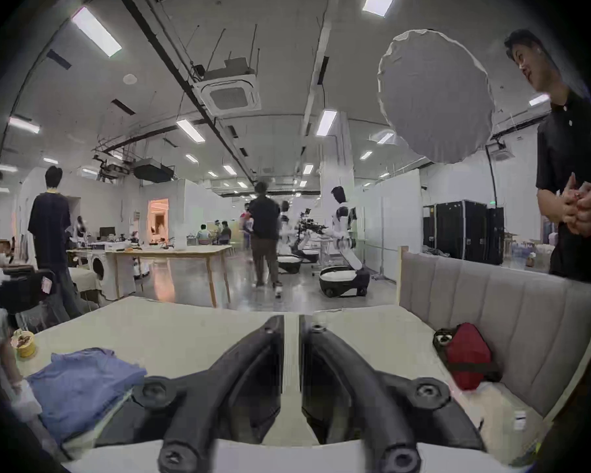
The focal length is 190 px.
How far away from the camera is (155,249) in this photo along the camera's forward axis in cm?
188.2

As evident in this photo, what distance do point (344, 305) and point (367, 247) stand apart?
2.007 metres

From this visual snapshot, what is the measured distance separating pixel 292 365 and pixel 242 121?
7.460 meters

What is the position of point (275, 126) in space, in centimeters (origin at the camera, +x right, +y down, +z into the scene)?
(-77.6, -426.9, 642.5)

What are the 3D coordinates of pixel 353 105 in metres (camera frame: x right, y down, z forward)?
(1.962, -4.386, 5.082)

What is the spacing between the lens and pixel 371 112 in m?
5.313

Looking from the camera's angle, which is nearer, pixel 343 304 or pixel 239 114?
pixel 343 304

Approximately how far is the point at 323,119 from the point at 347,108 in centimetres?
262.3

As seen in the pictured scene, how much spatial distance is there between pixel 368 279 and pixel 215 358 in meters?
2.282

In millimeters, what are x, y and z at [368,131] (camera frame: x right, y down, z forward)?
(2974, -4269, 6475)

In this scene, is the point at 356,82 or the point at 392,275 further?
the point at 356,82

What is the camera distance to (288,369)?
548 millimetres

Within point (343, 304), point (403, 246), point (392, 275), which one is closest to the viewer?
point (403, 246)

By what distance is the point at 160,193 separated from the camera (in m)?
6.297

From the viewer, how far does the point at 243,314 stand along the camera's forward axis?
3.363ft

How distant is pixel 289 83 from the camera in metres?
4.150

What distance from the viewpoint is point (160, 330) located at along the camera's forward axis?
0.706 metres

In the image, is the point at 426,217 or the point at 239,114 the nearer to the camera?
the point at 426,217

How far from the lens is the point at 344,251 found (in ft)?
8.392

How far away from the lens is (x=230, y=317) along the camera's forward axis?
96.5 cm

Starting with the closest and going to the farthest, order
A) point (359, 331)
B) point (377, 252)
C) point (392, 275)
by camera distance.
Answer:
point (359, 331) < point (392, 275) < point (377, 252)

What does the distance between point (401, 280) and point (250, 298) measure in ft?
6.821

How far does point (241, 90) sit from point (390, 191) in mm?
3052
